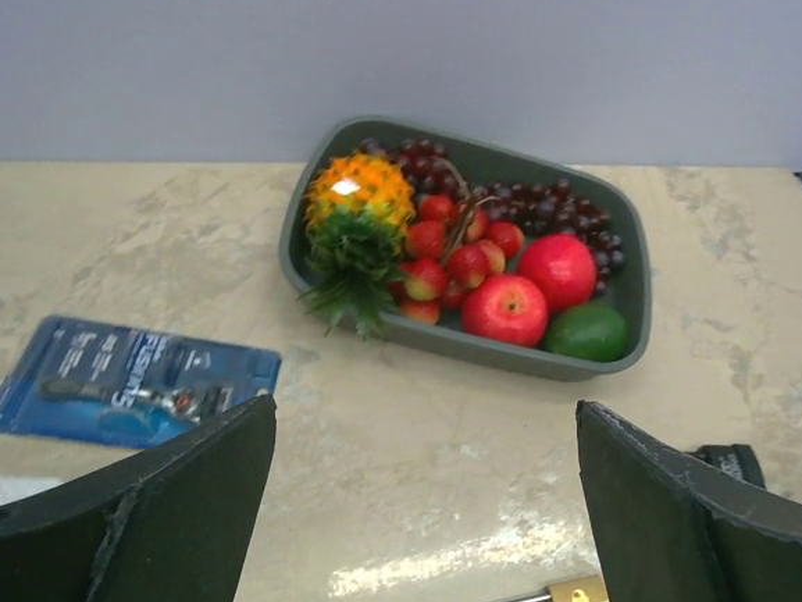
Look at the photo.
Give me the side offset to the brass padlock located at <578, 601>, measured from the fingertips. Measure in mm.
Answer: 104 mm to the right.
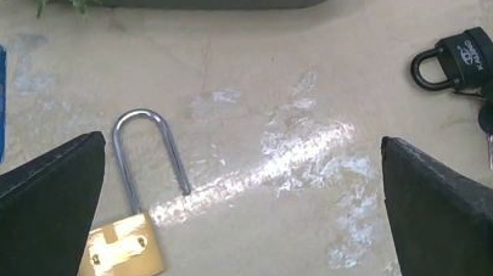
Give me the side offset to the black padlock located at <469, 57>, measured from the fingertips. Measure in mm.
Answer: 204 mm to the right.
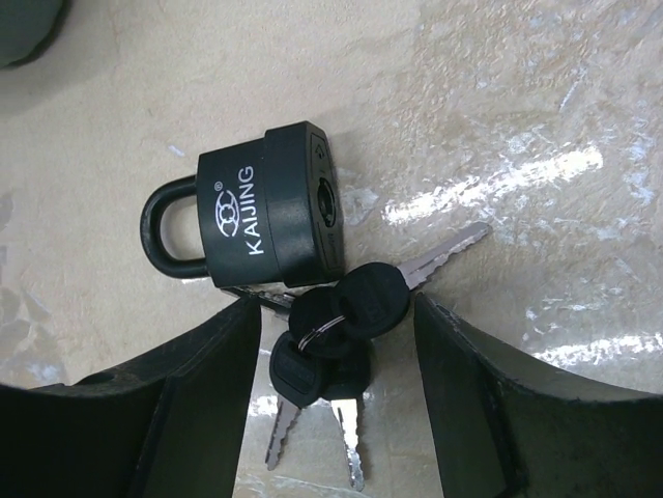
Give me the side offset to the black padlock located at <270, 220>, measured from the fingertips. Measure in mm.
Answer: 22 mm to the left.
